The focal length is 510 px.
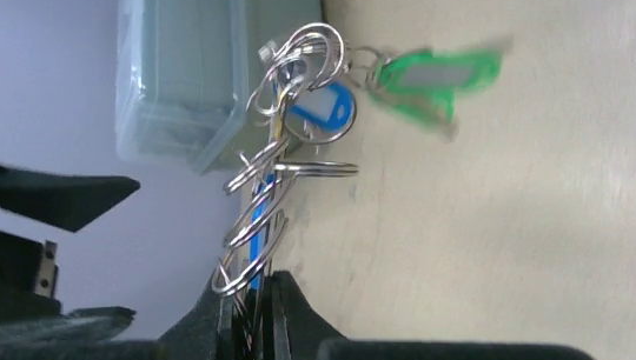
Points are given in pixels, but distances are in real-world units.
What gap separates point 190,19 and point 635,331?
446mm

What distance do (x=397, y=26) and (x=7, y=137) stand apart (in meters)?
0.567

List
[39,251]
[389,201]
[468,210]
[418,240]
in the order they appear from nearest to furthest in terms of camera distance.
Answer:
1. [39,251]
2. [468,210]
3. [418,240]
4. [389,201]

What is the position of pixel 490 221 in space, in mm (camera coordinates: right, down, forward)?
(119, 29, 372)

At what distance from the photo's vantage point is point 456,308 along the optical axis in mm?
398

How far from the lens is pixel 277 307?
0.364ft

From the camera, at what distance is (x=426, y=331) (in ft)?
1.398

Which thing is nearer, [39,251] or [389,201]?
[39,251]

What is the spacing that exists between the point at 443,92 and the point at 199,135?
26.8cm

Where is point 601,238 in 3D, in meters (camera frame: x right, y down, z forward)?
(0.156, 0.032, 0.302)

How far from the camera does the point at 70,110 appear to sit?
72.6cm

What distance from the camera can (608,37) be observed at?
302 millimetres

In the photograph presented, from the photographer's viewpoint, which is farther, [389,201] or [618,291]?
[389,201]

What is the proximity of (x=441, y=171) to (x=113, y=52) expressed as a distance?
56.4 cm

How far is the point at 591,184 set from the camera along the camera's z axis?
0.307 m

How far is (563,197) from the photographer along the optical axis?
32.3cm

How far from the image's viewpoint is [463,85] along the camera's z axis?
0.399 meters

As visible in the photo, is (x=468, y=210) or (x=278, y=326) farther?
(x=468, y=210)

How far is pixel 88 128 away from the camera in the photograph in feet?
2.431

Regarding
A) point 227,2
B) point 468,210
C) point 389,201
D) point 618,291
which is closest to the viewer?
point 618,291

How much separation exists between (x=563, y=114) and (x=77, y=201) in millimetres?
296

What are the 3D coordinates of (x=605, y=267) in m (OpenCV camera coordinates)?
(0.156, 0.048, 0.298)

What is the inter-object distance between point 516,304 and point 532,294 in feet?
0.049
